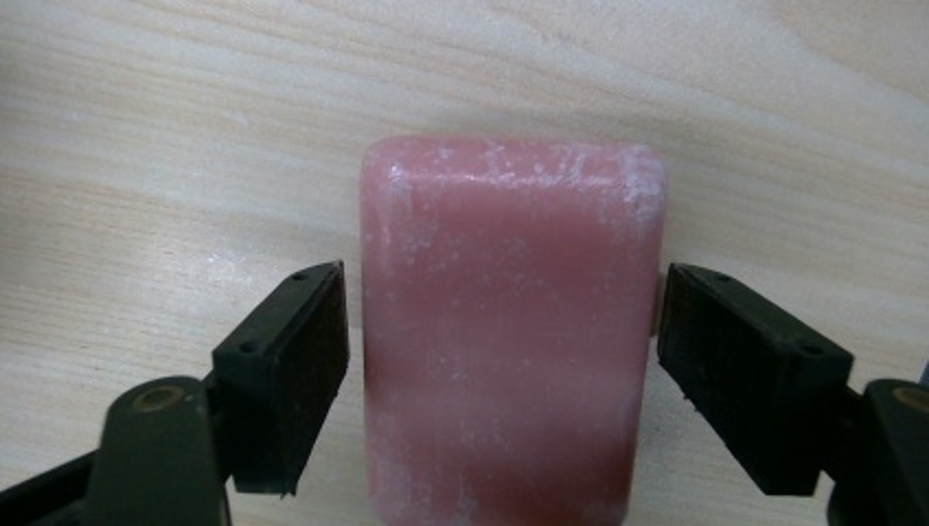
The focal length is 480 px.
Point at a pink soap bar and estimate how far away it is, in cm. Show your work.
Location: (511, 224)
Edge pixels: (364, 332), (649, 332)
Size in pixels = 649 - 364 = 285 px
True size: about 4.5 cm
Depth = focal length * true size / size in pixels = 480 * 4.5 / 285 = 7.6 cm
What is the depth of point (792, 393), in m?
0.064
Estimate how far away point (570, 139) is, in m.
0.103
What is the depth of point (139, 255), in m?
0.114
